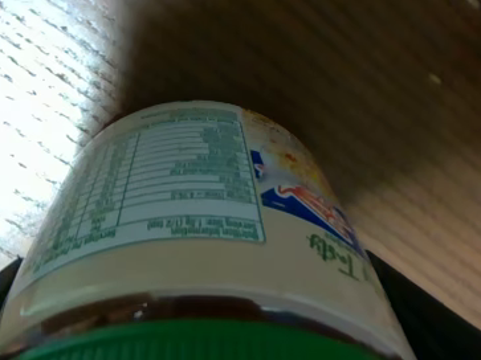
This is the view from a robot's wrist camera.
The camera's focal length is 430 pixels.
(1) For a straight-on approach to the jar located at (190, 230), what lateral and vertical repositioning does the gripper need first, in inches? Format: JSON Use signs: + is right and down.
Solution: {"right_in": 0.0, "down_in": -1.3}
